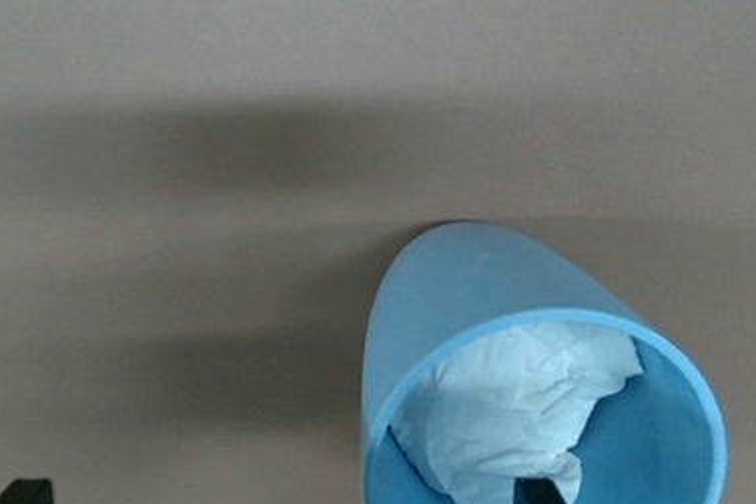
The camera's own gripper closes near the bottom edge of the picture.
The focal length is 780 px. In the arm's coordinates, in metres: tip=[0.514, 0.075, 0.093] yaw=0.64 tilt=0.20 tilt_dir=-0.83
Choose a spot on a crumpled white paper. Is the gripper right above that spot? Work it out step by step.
Crumpled white paper: at (510, 402)
Going straight down, the gripper lands at: (297, 301)
Gap right in the picture ≈ 0.058 m
Gap up in the picture ≈ -0.003 m
Picture right, in the arm's axes = (cos(yaw), sin(yaw)) = (cos(0.64), sin(0.64)) = (0.802, 0.597)
Picture up, in the arm's axes = (-sin(yaw), cos(yaw)) = (-0.597, 0.802)
Move = gap right · picture right + gap up · picture up = 0.058 · (0.802, 0.597) + (-0.003) · (-0.597, 0.802) = (0.048, 0.032) m
New position = tip + move = (0.514, 0.075) + (0.048, 0.032) = (0.562, 0.107) m
Length of the move = √(0.048² + 0.032²) = 0.058 m
Lined up (within 0.02 m)? 0.058 ≥ 0.02, so no
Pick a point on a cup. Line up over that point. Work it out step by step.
Cup: at (490, 280)
Going straight down, the gripper lands at: (297, 301)
Gap right in the picture ≈ 0.048 m
Gap up in the picture ≈ 0.036 m
Picture right, in the arm's axes = (cos(yaw), sin(yaw)) = (cos(0.64), sin(0.64)) = (0.802, 0.597)
Picture up, in the arm's axes = (-sin(yaw), cos(yaw)) = (-0.597, 0.802)
Move = gap right · picture right + gap up · picture up = 0.048 · (0.802, 0.597) + 0.036 · (-0.597, 0.802) = (0.017, 0.058) m
New position = tip + move = (0.514, 0.075) + (0.017, 0.058) = (0.531, 0.133) m
Length of the move = √(0.017² + 0.058²) = 0.060 m
Lined up to begin with (within 0.02 m)? 0.060 ≥ 0.02, so no
